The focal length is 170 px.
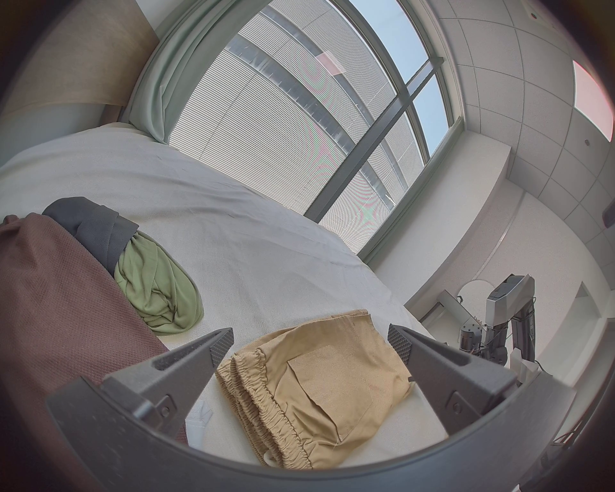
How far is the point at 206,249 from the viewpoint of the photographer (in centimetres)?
30.3

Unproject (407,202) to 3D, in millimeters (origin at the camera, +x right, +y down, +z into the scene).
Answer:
(1256, -550, 1856)

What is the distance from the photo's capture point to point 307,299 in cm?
39.8

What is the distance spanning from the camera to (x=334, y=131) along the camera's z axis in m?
1.20

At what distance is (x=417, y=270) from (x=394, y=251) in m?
0.38

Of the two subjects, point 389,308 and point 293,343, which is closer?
point 293,343

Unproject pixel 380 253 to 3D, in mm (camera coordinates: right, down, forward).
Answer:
(966, 91, 2097)

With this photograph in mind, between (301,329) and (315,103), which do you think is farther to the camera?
(315,103)

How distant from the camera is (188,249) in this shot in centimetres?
26.7

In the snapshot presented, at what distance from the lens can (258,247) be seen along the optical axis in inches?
18.00

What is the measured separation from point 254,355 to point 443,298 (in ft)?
8.22

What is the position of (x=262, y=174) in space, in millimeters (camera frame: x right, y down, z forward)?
(-332, -535, 1146)

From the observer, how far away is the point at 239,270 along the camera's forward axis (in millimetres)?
324

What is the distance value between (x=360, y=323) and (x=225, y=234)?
428 mm

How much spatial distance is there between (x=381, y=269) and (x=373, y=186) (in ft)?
3.48

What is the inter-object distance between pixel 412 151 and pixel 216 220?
7.318 feet

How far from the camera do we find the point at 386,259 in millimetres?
2038

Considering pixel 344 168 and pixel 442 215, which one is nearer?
pixel 344 168

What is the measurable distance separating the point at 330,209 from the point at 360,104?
1.01 meters

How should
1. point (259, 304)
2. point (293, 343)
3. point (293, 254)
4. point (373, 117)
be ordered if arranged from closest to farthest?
1. point (293, 343)
2. point (259, 304)
3. point (293, 254)
4. point (373, 117)

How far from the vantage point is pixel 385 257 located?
6.734 ft

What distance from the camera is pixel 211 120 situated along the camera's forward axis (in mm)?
746

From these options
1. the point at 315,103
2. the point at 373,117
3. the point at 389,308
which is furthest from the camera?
the point at 373,117
